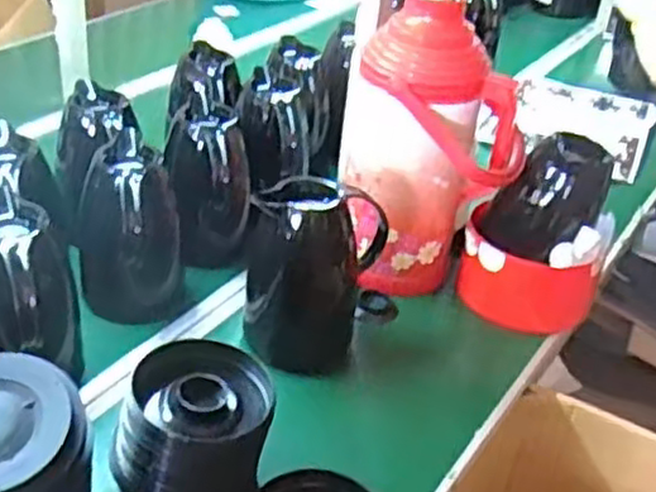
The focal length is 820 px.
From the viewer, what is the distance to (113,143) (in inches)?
37.94

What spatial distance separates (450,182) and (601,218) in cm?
19.6

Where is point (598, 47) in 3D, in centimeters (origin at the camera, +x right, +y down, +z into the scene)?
(66.9, -49.4, 209.7)

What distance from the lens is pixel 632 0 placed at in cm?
164.4

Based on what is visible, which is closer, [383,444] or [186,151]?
[383,444]

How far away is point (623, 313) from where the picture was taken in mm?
1570

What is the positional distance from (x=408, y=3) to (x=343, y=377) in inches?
17.25

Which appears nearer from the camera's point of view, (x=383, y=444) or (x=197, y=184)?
(x=383, y=444)

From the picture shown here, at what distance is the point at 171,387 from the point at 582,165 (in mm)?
575

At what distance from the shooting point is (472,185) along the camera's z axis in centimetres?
105.5

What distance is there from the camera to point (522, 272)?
103.8 cm

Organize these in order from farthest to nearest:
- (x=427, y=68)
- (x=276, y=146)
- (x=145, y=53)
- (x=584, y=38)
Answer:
(x=584, y=38), (x=145, y=53), (x=276, y=146), (x=427, y=68)

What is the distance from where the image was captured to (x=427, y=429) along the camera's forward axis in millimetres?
913

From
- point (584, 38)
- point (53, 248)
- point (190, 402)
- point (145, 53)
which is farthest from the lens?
point (584, 38)

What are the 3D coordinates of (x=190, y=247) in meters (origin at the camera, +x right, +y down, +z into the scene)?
(-0.182, 0.002, 1.078)

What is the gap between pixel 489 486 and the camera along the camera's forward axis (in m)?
1.081

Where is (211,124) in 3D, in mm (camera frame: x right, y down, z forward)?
(-147, -153, 1026)

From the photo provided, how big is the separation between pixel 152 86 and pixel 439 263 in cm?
64.5

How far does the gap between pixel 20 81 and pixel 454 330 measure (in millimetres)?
852

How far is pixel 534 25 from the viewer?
2280mm

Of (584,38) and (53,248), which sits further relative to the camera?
(584,38)

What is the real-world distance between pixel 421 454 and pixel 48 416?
44.2 cm

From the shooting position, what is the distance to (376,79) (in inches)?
38.42
